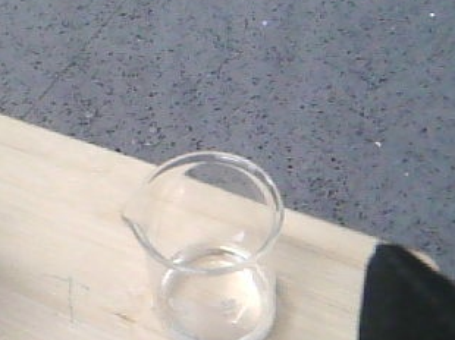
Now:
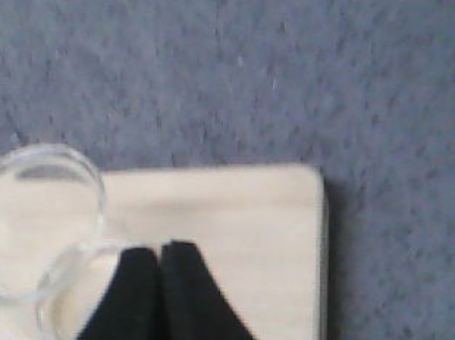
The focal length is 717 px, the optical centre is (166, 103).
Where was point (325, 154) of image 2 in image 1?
[439, 252]
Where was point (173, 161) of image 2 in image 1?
[296, 205]
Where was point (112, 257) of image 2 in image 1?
[232, 264]
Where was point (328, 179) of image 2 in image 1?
hidden
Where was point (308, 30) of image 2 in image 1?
[448, 141]
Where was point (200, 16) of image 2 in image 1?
[349, 92]
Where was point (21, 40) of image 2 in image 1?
[178, 50]
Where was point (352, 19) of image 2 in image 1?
out of view
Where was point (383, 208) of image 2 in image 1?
out of view
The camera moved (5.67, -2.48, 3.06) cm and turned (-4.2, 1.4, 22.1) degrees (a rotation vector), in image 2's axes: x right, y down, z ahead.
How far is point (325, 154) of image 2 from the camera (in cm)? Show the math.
Same point in image 1: (439, 252)
Lens distortion: small
Corrected for the turn = (439, 252) rotated by (4.2, -1.4, -22.1) degrees = (443, 90)
Shift in x = 443 - 325 = 118 px
Pixels from centre = 443 - 166 = 277 px
Depth = (focal length · move right - pixels from centre · move ahead) / shift = (717 · 5.67 - 277 · 3.06) / 118 = (4065.39 - 847.62) / 118 = 3217.77 / 118 = 27.3 cm
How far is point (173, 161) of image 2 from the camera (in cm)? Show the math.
Same point in image 1: (296, 205)
Lens distortion: small
Corrected for the turn = (296, 205) rotated by (4.2, -1.4, -22.1) degrees = (296, 100)
Shift in x = 296 - 173 = 123 px
Pixels from centre = 296 - 166 = 130 px
Depth = (focal length · move right - pixels from centre · move ahead) / shift = (717 · 5.67 - 130 · 3.06) / 123 = (4065.39 - 397.8) / 123 = 3667.59 / 123 = 29.8 cm
